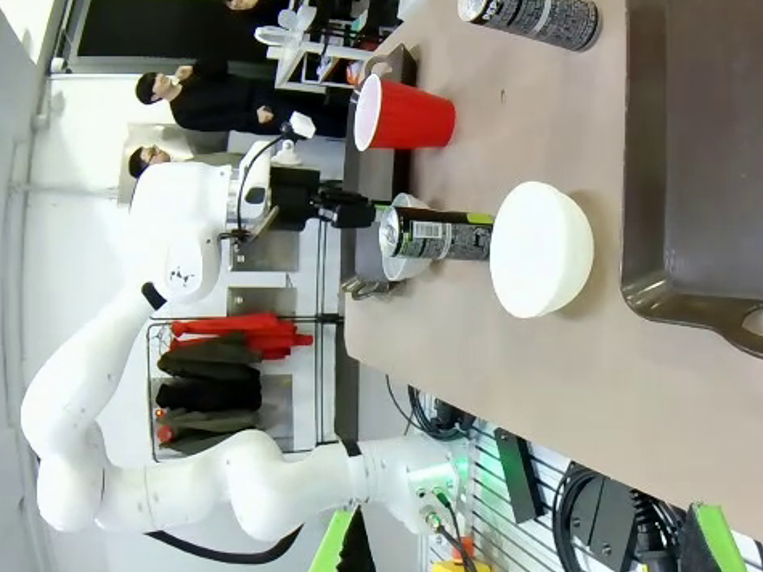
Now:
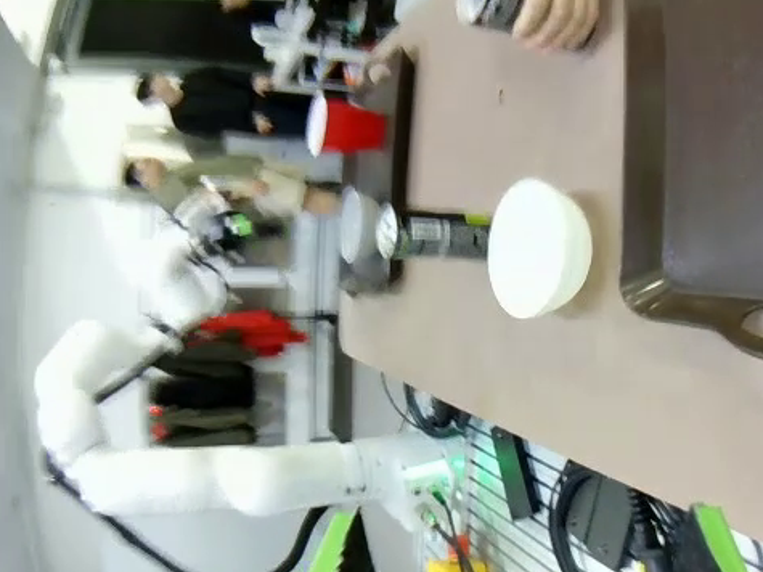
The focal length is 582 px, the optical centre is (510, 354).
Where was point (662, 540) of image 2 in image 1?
[665, 541]
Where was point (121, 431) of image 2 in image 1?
[127, 434]
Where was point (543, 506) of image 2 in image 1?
[547, 508]
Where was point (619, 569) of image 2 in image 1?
[622, 571]
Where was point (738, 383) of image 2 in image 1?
[739, 383]
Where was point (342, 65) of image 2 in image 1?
[345, 62]
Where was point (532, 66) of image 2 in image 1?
[533, 67]
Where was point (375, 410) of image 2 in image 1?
[380, 412]
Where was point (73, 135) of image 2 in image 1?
[76, 138]
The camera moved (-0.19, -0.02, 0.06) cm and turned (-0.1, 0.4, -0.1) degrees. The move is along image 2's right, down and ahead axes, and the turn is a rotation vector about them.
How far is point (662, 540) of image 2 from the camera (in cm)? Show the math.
Match in image 1: (665, 541)
Lens distortion: too large to triangulate
Depth by eye: about 57.1 cm
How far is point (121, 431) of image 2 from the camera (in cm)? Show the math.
Match in image 1: (127, 434)
Lens distortion: too large to triangulate
Depth by eye: about 347.1 cm
